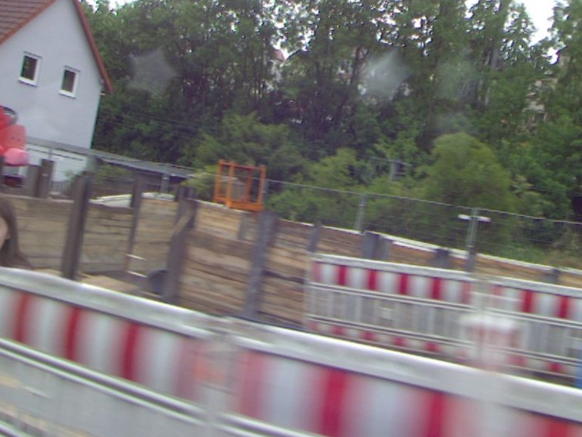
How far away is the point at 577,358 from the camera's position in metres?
8.87

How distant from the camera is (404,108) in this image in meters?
48.0

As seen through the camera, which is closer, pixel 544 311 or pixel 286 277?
pixel 544 311

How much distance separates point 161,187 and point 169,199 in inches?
176

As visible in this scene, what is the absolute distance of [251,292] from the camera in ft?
35.6

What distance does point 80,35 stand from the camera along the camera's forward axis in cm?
2681

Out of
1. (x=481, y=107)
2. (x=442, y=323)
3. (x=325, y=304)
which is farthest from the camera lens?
(x=481, y=107)

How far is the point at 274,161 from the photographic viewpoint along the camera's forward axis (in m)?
27.4

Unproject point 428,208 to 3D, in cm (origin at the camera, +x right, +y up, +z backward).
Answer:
(457, 32, -2511)

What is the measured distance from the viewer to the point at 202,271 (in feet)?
37.2

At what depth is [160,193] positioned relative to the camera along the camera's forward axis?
2331cm

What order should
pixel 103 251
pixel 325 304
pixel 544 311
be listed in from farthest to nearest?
pixel 103 251, pixel 325 304, pixel 544 311

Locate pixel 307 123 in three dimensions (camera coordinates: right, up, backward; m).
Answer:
(1.15, 6.37, -52.89)

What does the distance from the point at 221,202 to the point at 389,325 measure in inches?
577

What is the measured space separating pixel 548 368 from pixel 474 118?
41.3 meters

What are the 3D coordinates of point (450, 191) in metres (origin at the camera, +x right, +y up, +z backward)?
(5.10, 0.85, -24.21)

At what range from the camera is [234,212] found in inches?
811

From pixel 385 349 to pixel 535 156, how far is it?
124 feet

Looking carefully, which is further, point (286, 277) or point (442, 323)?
point (286, 277)

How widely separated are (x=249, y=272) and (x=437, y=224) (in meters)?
15.5

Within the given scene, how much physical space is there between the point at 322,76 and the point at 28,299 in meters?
47.4

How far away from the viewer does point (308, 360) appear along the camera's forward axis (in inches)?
344

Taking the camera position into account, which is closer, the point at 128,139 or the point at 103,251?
the point at 103,251
